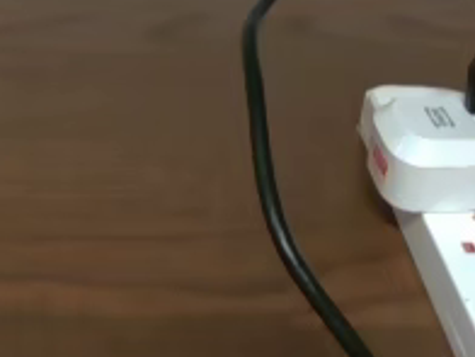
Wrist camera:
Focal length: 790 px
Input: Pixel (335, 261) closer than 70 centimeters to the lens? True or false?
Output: True.
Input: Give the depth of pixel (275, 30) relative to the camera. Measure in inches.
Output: Estimated at 21.4 inches.
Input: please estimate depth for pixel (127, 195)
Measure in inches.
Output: Approximately 15.4 inches.
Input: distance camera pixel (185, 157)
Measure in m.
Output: Looks like 0.418 meters.
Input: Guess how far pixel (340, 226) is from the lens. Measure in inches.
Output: 15.0 inches from the camera.
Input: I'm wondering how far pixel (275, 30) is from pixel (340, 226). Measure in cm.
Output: ~20.4 centimeters
